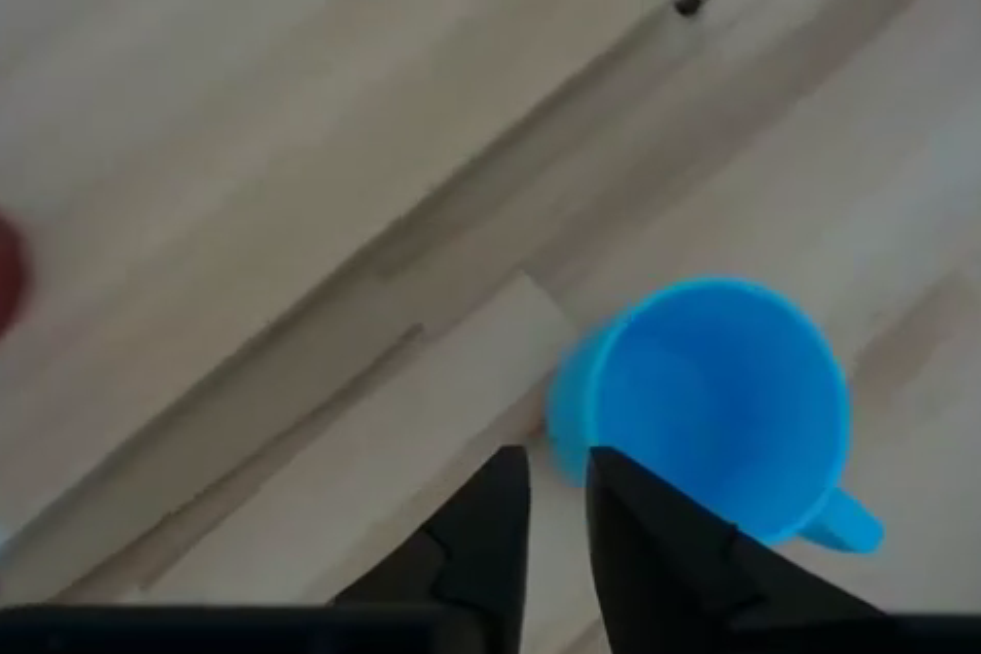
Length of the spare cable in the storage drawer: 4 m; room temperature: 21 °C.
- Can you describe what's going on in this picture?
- A bright blue cup with a handle sits on a pale wood-grain surface, seen from above. The dark jaws of a gripper reach in from the bottom edge, close to the cup. Part of a blurry dark red object shows at the left edge.
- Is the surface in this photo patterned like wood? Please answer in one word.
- Yes
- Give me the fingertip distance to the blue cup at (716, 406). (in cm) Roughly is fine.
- 18 centimetres
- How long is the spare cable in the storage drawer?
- The spare cable in the storage drawer is 4 m long.
